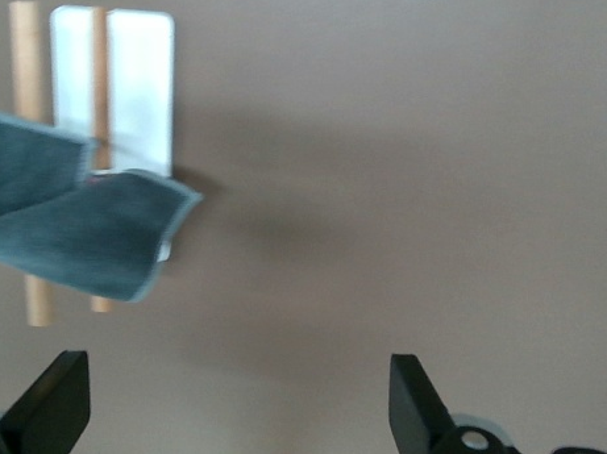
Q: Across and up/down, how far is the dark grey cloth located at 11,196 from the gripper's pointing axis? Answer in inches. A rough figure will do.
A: It's 7 inches left and 1 inch up.
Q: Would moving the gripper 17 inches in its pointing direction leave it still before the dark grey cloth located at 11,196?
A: no
